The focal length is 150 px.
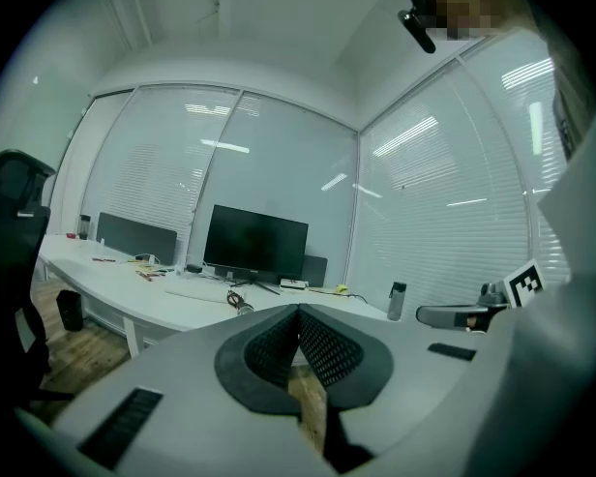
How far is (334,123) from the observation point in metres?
1.26

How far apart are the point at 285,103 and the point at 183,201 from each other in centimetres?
128.8

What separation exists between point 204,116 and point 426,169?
167.7 centimetres

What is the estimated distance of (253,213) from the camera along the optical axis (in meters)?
0.86

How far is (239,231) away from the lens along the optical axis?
2.731ft

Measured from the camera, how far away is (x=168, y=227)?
32.12 inches

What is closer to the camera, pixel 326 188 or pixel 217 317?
pixel 217 317

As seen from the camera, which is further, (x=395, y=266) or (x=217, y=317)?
(x=395, y=266)

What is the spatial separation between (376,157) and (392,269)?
3.096 ft

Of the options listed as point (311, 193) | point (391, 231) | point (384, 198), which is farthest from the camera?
point (311, 193)

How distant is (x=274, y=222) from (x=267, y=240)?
0.407 ft

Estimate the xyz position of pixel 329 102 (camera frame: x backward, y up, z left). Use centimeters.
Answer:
(-126.2, 154.3, -36.0)

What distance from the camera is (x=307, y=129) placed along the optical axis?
1162mm

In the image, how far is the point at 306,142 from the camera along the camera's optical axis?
1.16m

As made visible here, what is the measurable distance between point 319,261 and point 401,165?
36.48 inches

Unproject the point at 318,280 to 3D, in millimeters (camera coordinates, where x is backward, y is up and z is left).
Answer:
(-1112, -326, -162)

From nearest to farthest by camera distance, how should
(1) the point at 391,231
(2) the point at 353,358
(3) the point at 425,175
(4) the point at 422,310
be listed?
1. (2) the point at 353,358
2. (4) the point at 422,310
3. (3) the point at 425,175
4. (1) the point at 391,231

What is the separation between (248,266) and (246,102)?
143.2 cm

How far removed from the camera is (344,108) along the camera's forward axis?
132.5 cm

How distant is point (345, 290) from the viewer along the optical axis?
1.05 meters

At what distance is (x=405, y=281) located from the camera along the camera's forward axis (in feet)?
2.32

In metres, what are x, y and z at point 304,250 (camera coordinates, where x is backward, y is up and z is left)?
(-0.975, -0.078, -0.042)

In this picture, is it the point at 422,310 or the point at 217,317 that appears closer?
the point at 422,310
